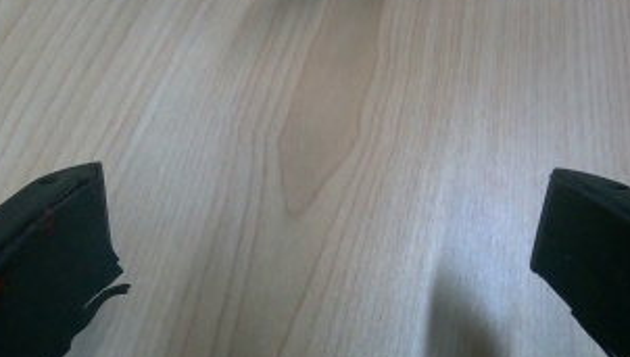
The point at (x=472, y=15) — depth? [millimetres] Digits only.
162

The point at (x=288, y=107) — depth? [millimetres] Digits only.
142

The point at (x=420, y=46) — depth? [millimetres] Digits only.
155

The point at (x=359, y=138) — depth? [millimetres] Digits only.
137

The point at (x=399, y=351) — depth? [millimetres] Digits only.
109

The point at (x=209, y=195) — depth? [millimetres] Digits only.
127

